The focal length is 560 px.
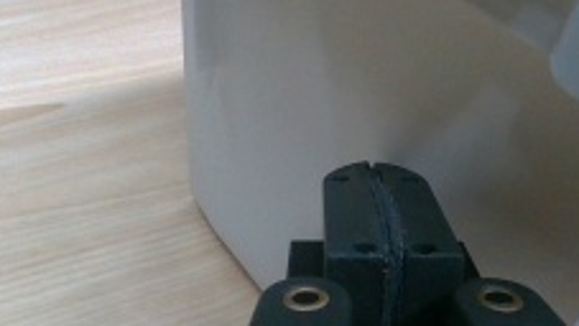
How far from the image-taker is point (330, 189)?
0.315ft

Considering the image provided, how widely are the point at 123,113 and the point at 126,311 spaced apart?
0.10 metres

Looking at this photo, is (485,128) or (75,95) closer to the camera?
(485,128)

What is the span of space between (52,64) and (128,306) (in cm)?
14.6

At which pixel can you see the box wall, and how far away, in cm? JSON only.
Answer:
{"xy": [315, 80], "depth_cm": 11.7}

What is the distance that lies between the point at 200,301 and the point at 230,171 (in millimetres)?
42

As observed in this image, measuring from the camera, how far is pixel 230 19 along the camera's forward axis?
145 mm

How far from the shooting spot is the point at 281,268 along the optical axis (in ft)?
0.54

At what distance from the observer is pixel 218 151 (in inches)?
6.96

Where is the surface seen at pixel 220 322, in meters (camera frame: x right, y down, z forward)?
(-0.021, 0.049, 0.169)

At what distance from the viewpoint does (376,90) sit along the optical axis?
9.9 centimetres

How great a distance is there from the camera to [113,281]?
0.18 m

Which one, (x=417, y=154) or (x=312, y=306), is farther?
(x=417, y=154)

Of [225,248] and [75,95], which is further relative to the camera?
[75,95]

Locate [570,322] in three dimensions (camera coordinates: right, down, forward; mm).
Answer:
(43, 24, 81)

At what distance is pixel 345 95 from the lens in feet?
0.35

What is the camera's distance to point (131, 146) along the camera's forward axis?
228mm
